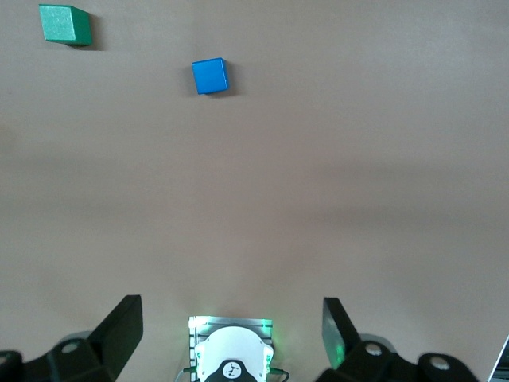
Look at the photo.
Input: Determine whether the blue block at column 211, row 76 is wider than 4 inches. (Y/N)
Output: N.
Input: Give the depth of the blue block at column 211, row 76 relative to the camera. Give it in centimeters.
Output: About 49.3 centimeters.
